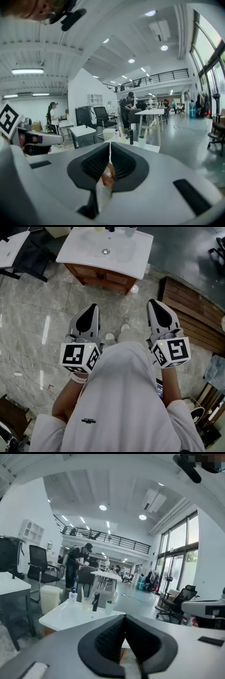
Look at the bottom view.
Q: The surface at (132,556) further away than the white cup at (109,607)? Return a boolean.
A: True
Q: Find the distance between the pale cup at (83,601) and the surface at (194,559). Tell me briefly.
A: Roughly 3.78 m in a straight line.
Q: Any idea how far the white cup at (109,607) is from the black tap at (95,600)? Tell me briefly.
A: Approximately 0.14 m.
